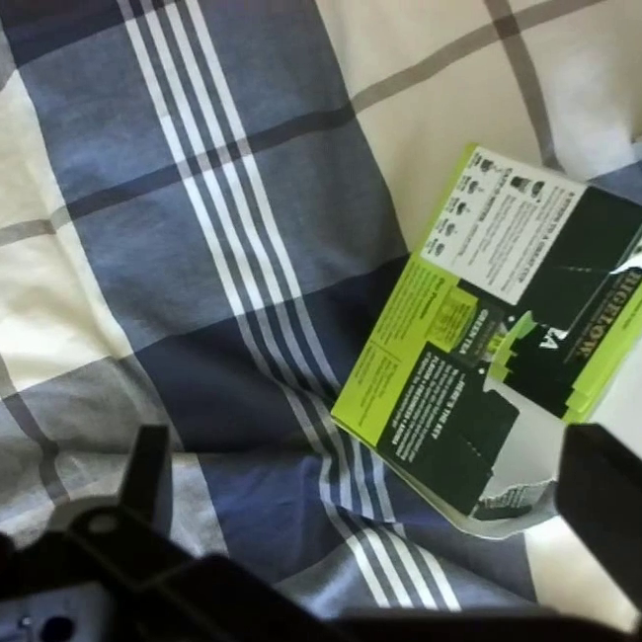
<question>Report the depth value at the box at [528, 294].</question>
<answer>26.7 cm</answer>
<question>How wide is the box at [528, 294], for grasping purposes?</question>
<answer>9.6 cm</answer>
